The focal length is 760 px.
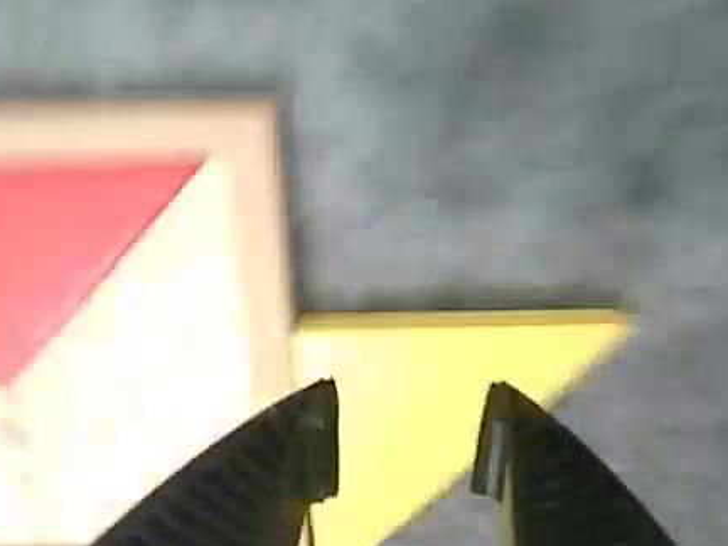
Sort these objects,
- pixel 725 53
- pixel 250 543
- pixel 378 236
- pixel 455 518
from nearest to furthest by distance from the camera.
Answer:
pixel 250 543, pixel 725 53, pixel 378 236, pixel 455 518

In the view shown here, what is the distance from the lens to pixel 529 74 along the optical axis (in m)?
0.139

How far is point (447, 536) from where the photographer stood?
0.183 meters

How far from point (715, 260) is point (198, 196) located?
102 millimetres

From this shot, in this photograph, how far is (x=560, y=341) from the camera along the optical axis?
5.99 inches

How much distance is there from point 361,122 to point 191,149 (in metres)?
0.032

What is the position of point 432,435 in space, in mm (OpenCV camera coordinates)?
(15, 35, 166)

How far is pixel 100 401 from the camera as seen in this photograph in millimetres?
173

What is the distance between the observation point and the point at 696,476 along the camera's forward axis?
17.1cm

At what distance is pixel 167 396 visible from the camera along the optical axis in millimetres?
171

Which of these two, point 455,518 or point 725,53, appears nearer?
point 725,53

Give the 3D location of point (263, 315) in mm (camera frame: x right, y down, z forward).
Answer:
(-21, 9, 157)

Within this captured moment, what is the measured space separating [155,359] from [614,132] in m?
0.105

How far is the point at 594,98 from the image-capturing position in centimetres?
14.0

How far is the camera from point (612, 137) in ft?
0.467

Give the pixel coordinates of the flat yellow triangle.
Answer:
[418,369]

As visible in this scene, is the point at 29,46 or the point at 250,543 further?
the point at 29,46

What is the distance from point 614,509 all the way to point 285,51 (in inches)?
3.80
